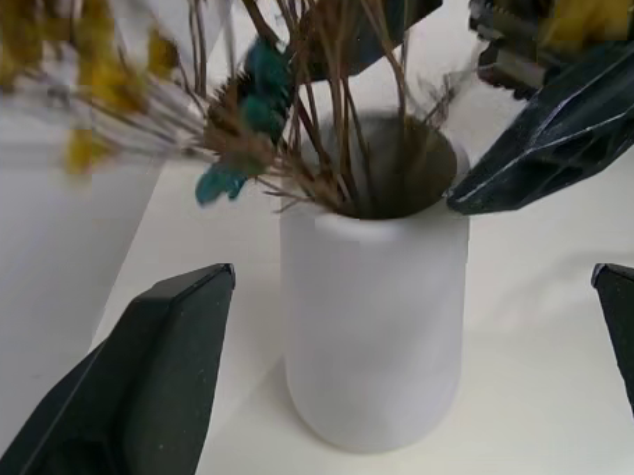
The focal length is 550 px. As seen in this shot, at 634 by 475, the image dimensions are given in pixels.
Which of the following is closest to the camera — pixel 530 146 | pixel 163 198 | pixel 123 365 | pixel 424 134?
pixel 123 365

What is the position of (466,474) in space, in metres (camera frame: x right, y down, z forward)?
(0.064, 0.102, 0.230)

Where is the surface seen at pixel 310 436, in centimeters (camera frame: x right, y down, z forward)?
(-0.3, 9.0, 24.6)

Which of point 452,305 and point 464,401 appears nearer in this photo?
point 452,305

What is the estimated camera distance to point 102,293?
0.999 ft

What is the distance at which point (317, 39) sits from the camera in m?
0.12

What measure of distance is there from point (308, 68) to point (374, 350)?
0.10 m

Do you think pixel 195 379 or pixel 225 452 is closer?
pixel 195 379

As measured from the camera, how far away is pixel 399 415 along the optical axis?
0.688 feet

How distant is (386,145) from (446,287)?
0.160 feet

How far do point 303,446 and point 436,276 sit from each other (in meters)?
0.12

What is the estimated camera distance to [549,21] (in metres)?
0.13

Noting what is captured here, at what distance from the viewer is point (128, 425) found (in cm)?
6.2

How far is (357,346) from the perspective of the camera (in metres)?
0.18

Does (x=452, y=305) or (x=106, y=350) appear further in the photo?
(x=452, y=305)

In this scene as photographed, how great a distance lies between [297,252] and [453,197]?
0.07 meters

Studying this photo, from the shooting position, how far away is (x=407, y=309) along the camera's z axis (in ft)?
0.56

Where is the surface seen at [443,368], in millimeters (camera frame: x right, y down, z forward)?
(48, 50, 206)

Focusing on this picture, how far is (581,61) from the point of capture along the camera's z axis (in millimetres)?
108

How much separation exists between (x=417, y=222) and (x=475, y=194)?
0.04 m

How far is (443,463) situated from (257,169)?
165 millimetres

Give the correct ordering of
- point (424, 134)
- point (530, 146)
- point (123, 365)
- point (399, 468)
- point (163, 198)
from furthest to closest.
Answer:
1. point (163, 198)
2. point (399, 468)
3. point (424, 134)
4. point (530, 146)
5. point (123, 365)

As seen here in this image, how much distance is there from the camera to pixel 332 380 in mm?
198
